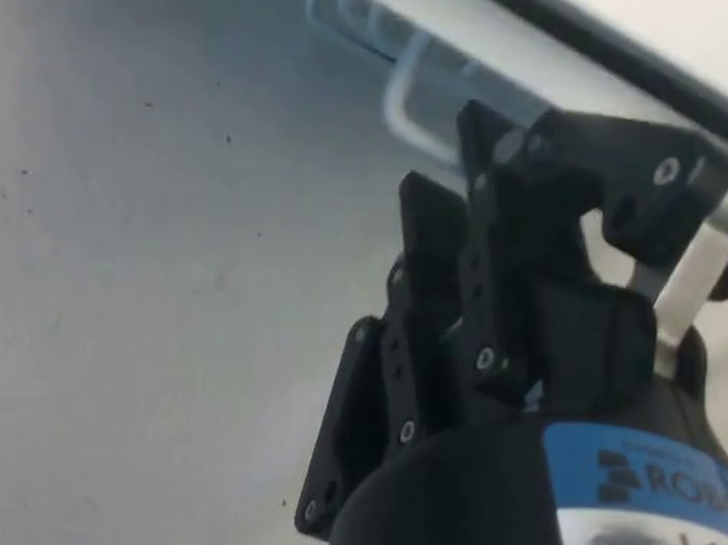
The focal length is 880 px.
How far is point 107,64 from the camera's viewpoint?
0.48 m

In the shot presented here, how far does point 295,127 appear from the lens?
0.51 meters

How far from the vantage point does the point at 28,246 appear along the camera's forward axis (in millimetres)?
509

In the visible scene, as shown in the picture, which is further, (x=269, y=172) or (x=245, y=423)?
(x=245, y=423)

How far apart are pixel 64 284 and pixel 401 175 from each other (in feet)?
0.69

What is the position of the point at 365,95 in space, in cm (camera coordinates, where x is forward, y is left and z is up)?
(51.2, -0.1, 10.1)

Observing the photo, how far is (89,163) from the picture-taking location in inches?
19.65

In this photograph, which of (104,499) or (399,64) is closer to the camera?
(399,64)

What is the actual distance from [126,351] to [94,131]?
13.5 cm

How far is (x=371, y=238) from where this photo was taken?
1.780ft

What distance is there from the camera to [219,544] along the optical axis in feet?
1.97

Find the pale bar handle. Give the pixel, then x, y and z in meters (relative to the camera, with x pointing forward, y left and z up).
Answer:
(407,88), at (0.503, -0.025, 0.104)

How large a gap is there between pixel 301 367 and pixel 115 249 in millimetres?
137

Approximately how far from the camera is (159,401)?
0.56 meters

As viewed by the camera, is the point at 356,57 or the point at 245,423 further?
the point at 245,423

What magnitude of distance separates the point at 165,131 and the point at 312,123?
0.273ft

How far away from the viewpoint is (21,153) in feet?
1.61

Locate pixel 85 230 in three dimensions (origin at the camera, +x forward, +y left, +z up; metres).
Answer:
(0.511, 0.161, 0.024)
